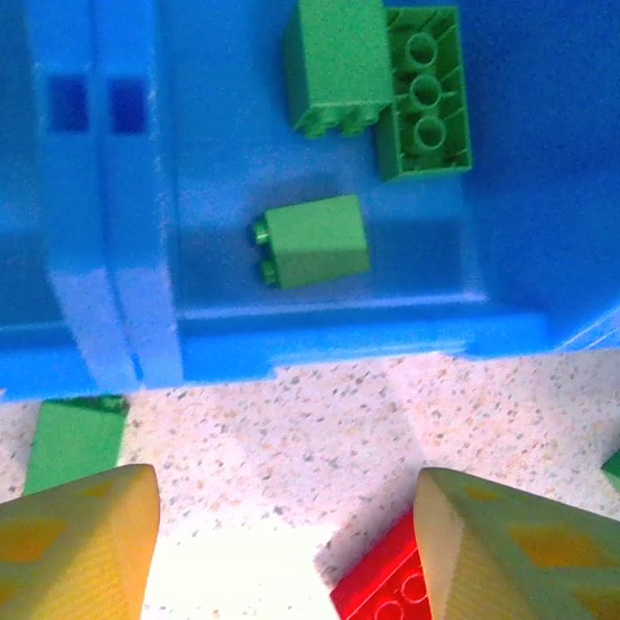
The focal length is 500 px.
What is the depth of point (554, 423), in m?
0.246
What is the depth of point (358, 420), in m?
0.226
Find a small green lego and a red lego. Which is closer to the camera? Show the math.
Small green lego: at (79, 432), depth ≈ 18.9 cm
Red lego: at (384, 588), depth ≈ 21.0 cm
Compare the depths: 18.9 < 21.0
Answer: small green lego
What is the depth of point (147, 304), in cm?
10.7
